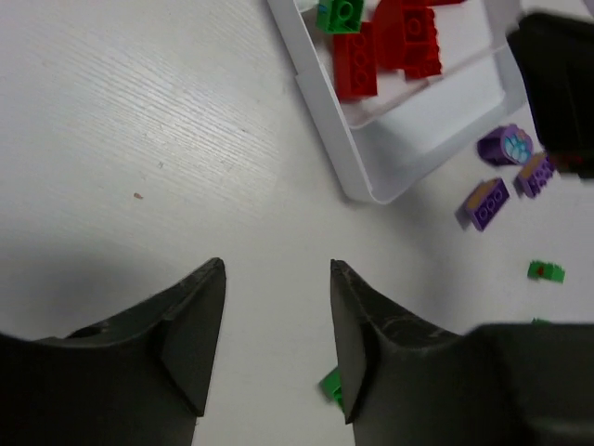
The extra depth of point (x=454, y=150) over point (x=531, y=63) is 0.166 m.
The distance from the camera to point (x=333, y=75) is 0.337 m.
Point (x=445, y=187) lies at roughly 0.426 m from the camera.
By my estimate, point (x=534, y=113) is 0.226 m from the camera.
The range from the camera to point (x=265, y=319) is 0.342 m.
Point (x=401, y=43) lies at roughly 0.319 m from the camera.
As the crow flies, point (x=531, y=63) to point (x=445, y=187) is 0.223 m.
